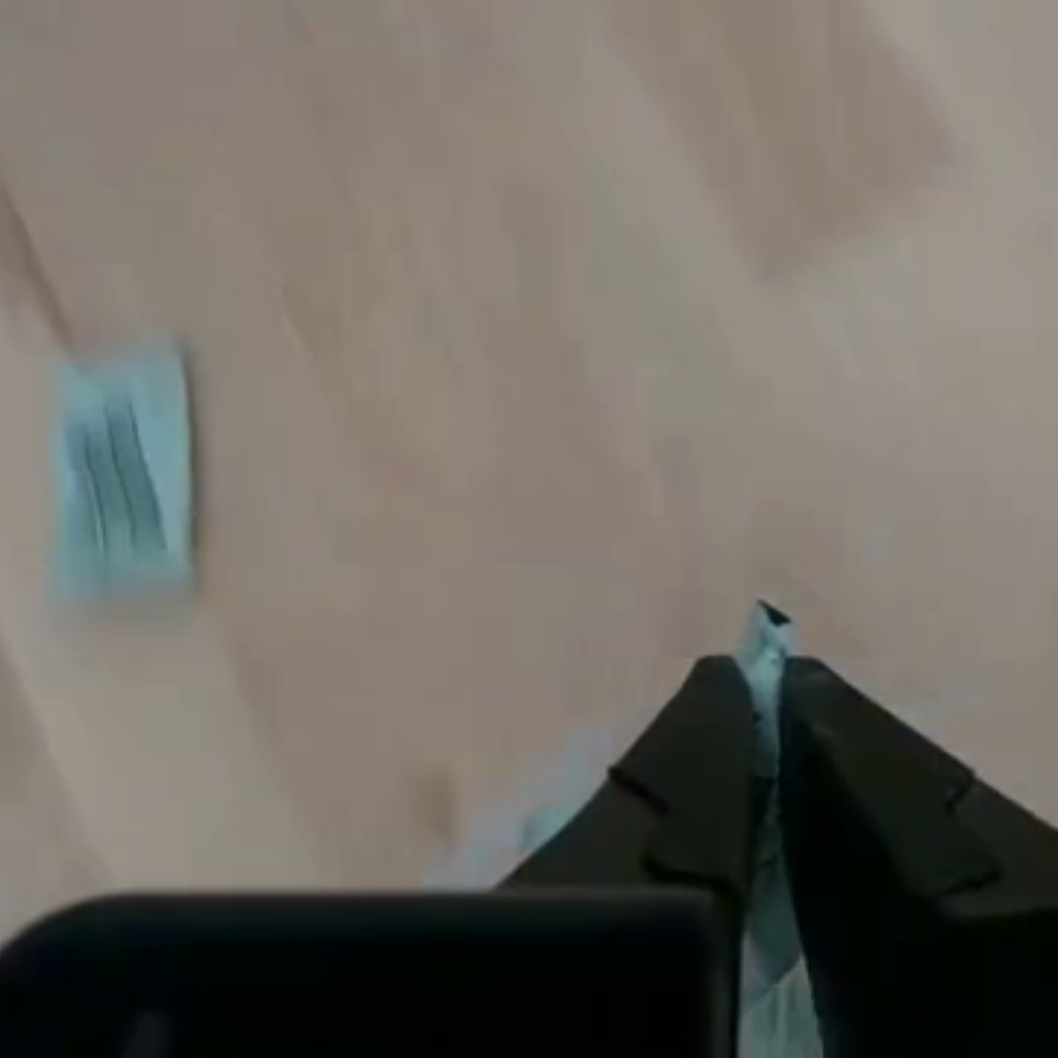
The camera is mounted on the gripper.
- I'd like the real length of the pale green packet located at <119, 436>, please.
- I'd guess 0.055 m.
- Tell me the distance from the camera to the pale green packet located at <119, 436>.
- 0.212 m or so.
